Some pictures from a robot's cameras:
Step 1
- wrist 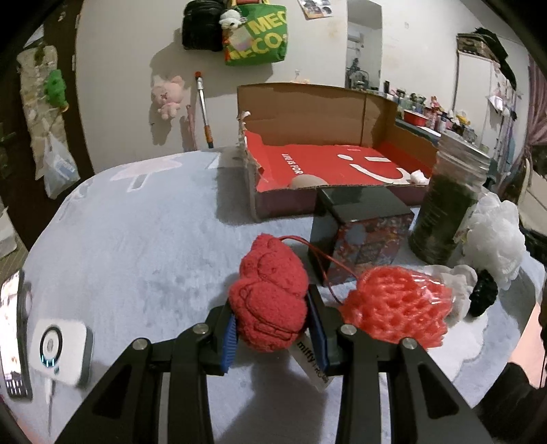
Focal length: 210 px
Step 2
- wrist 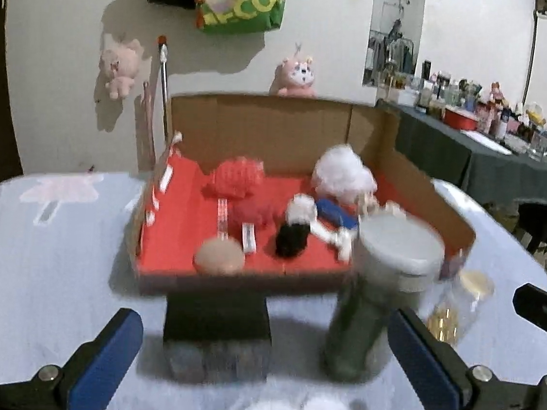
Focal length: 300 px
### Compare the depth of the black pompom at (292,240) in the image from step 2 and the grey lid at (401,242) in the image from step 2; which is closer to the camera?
grey lid

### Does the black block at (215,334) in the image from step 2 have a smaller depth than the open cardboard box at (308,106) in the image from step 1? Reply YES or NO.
YES

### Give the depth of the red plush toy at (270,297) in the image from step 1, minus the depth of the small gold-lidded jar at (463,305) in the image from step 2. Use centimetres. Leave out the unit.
-11.1

